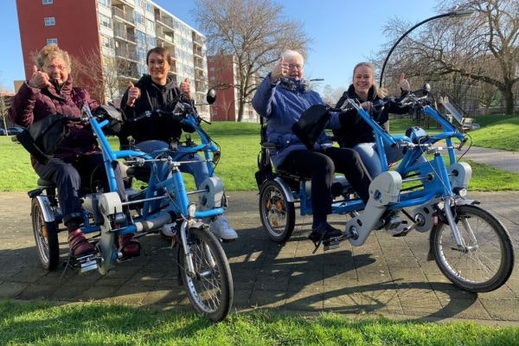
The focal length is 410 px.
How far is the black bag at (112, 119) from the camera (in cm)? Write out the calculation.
Edges: (110, 103), (110, 135)
True size ≈ 25.4 cm
Size in the image = 135 - 103 = 32 px
Depth = focal length · true size / size in the image = 410 · 25.4 / 32 = 325.4 cm
